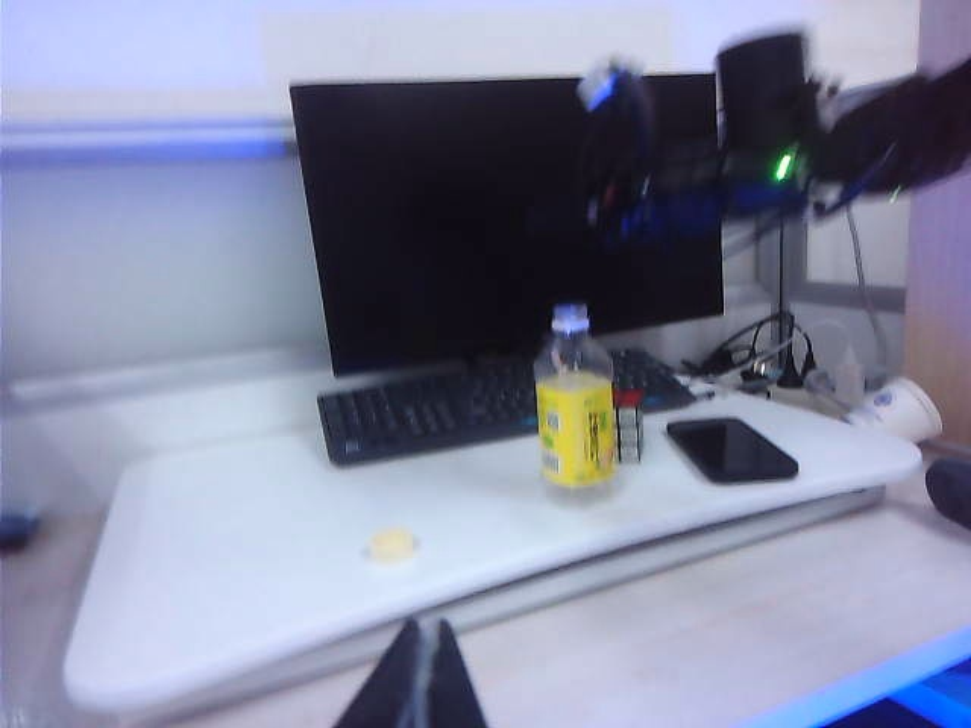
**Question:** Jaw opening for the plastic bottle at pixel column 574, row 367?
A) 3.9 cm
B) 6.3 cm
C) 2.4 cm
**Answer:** B

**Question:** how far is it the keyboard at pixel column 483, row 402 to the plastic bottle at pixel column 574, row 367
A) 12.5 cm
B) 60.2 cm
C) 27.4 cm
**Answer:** C

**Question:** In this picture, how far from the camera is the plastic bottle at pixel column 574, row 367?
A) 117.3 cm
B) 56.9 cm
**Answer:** B

